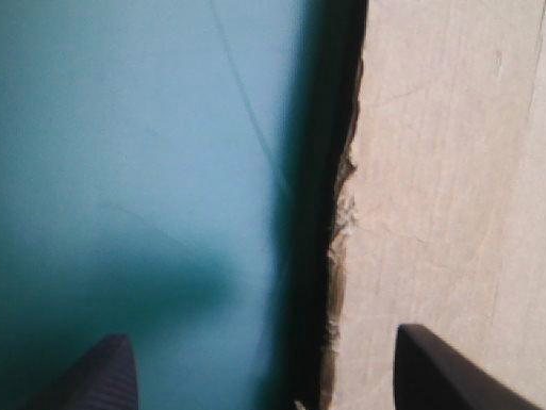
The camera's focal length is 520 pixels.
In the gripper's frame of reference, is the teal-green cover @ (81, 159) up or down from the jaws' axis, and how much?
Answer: Around 43 mm up, I think.
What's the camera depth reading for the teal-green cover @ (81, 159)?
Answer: That's 127 mm.
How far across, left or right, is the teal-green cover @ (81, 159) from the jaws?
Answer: Roughly 44 mm left.
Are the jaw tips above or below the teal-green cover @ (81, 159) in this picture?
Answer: The jaw tips appear below the teal-green cover @ (81, 159) in the picture.
